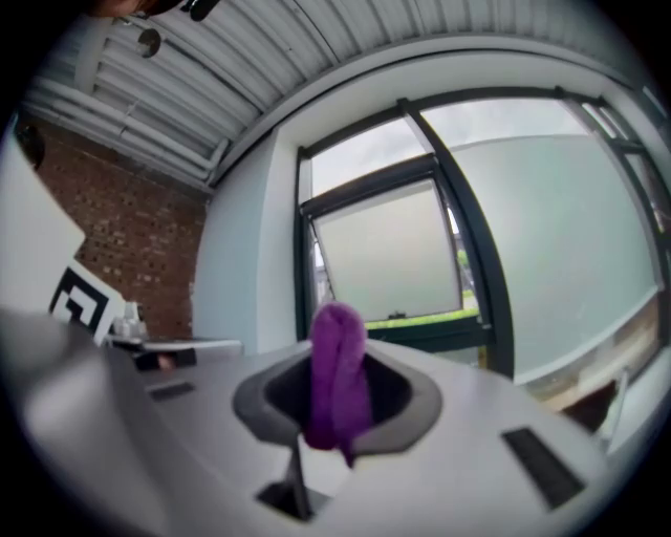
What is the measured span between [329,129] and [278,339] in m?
1.466

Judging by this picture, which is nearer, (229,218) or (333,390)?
(333,390)

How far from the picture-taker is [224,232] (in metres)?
0.932

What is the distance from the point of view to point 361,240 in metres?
0.934

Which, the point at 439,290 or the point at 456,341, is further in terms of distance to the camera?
the point at 439,290

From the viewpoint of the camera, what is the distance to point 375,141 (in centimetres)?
92.1

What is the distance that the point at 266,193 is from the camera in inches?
30.33

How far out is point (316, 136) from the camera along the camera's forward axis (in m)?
1.065

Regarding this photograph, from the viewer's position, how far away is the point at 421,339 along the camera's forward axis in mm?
537

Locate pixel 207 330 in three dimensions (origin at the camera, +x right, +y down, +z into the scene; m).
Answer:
(-0.880, 0.434, 0.838)

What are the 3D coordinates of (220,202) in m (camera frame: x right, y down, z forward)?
(-1.031, -0.555, 1.146)

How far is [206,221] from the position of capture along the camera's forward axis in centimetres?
127.6

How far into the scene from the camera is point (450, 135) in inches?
25.85

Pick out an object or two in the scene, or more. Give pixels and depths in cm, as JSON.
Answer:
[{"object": "cloth", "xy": [338, 378], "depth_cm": 8.0}]

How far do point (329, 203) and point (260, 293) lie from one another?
0.597 meters

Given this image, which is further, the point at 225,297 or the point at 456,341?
the point at 225,297

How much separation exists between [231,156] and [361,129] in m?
1.189

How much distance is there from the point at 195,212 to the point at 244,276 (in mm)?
1238
